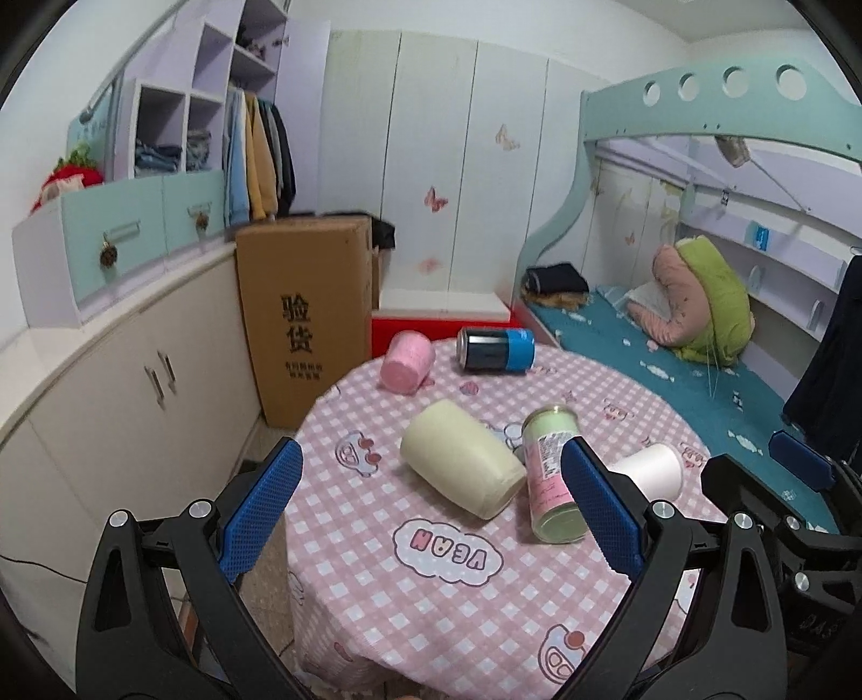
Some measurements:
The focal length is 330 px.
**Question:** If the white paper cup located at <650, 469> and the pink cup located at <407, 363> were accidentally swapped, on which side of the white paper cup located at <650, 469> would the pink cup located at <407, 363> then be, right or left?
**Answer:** right

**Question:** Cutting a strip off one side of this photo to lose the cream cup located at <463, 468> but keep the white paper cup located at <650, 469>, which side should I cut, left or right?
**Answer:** left

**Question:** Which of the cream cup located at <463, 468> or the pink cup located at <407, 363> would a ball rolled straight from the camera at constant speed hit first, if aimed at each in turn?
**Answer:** the cream cup

